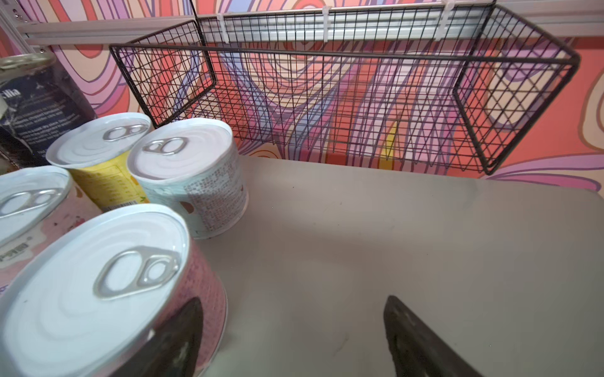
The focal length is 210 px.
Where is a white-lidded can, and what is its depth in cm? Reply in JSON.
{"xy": [183, 161], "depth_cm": 14.7}
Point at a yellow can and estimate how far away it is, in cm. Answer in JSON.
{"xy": [91, 151], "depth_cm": 16.6}
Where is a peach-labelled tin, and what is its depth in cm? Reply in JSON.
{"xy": [45, 204], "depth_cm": 12.6}
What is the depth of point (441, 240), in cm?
15.5
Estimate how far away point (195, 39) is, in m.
0.323
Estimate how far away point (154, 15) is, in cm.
36.8
